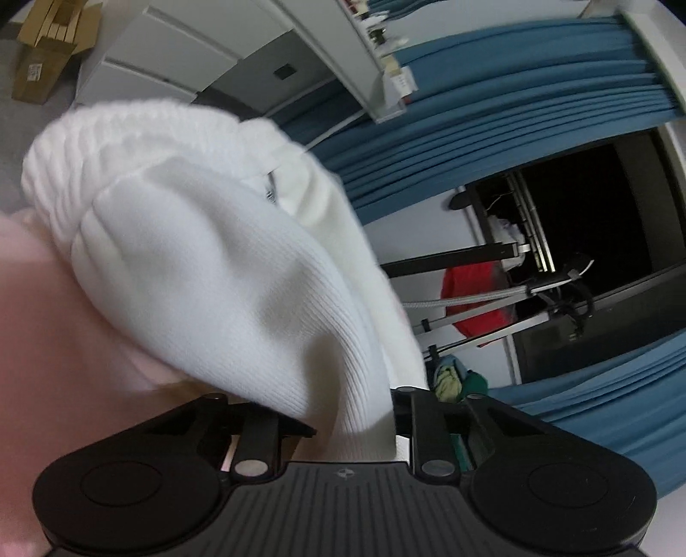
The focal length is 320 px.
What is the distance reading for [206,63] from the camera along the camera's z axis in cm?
66.2

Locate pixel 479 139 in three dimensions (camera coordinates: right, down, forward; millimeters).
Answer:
(665, -800, 1358)

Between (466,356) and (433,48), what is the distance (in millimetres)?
1726

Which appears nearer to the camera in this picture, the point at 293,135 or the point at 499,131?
the point at 499,131

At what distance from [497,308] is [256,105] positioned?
163.2 centimetres

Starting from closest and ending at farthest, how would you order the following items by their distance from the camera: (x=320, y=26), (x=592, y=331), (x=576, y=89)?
(x=320, y=26)
(x=576, y=89)
(x=592, y=331)

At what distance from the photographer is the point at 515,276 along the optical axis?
6.589ft

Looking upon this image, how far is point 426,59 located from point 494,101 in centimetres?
44.2

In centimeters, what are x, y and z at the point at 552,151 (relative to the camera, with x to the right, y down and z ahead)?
(106.8, -76.1, 126.8)

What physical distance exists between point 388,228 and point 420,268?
848 millimetres

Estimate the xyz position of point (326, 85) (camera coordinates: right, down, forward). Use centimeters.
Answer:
(-11.6, -117.8, 147.2)

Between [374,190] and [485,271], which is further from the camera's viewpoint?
[374,190]

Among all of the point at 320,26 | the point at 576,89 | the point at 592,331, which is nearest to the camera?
the point at 320,26

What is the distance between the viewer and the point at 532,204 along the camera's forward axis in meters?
1.767

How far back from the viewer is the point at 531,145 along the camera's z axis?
1.292 m

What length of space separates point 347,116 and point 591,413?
6.943ft

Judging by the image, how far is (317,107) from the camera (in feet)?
5.165

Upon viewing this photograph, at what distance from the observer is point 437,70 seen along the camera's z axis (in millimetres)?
1337

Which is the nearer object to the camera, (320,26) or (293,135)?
(320,26)

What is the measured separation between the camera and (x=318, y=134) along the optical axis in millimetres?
1589

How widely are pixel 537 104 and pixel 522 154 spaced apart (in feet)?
1.115

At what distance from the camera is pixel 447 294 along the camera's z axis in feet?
4.059

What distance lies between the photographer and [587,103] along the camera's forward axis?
113.0 cm
